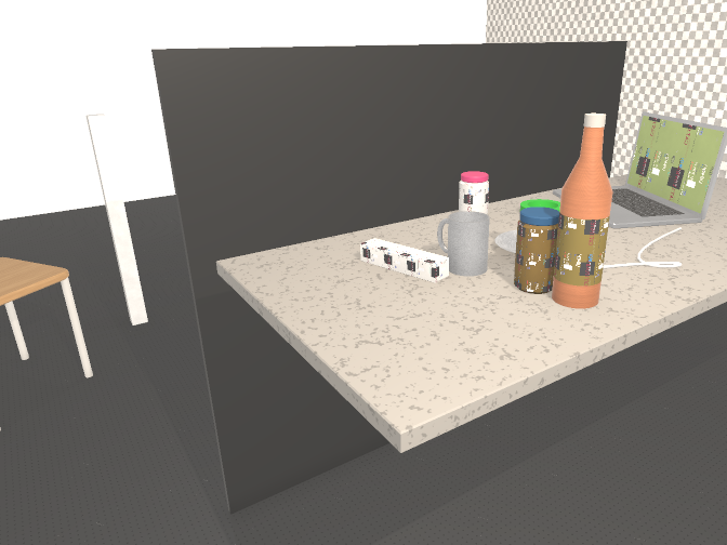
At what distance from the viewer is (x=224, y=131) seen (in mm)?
1297

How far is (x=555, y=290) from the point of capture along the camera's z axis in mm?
916

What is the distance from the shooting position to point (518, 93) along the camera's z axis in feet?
5.597

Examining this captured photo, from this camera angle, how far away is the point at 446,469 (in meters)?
1.749

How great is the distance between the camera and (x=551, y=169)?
6.175 feet

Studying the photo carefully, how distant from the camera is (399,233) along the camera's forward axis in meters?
1.293

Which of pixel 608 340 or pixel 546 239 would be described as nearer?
pixel 608 340

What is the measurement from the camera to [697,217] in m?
1.282

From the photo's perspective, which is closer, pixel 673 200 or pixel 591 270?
pixel 591 270

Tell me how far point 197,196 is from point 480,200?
2.149ft

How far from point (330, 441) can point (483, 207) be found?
0.879 metres

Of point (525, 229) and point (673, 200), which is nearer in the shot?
point (525, 229)

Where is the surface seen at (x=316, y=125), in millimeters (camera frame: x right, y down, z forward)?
(-115, -362, 1404)

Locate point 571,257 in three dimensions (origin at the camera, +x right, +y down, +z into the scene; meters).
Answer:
(0.328, -0.023, 0.871)

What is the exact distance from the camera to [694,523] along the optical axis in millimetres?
1496

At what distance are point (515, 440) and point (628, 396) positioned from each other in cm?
52.7

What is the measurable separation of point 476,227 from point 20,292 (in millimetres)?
1751

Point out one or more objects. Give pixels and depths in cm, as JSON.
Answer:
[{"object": "bottle", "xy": [583, 223], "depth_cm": 84.3}, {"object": "laptop", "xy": [669, 173], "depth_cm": 140.0}, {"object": "box", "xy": [405, 260], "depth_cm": 104.9}]
